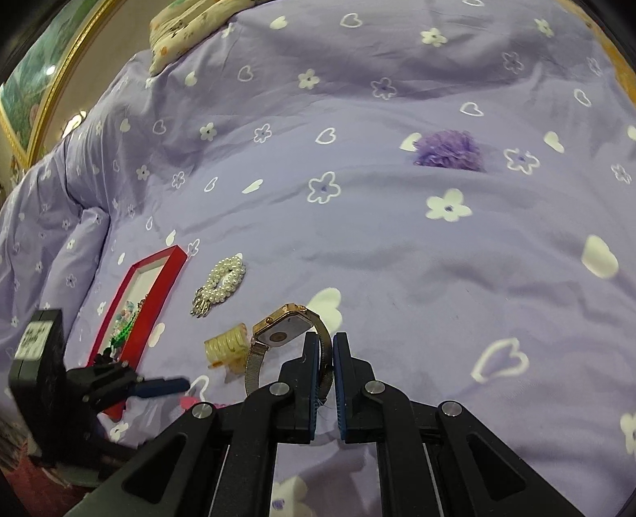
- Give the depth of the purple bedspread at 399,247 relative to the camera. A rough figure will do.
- Around 20 centimeters
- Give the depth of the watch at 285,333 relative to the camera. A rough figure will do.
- Around 14 centimeters
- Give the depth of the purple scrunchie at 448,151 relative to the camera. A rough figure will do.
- Around 22 centimeters
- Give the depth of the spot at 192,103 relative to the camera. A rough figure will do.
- Around 44 centimeters
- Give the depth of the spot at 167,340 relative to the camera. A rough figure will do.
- Around 26 centimeters
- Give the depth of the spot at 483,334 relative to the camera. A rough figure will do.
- Around 13 centimeters
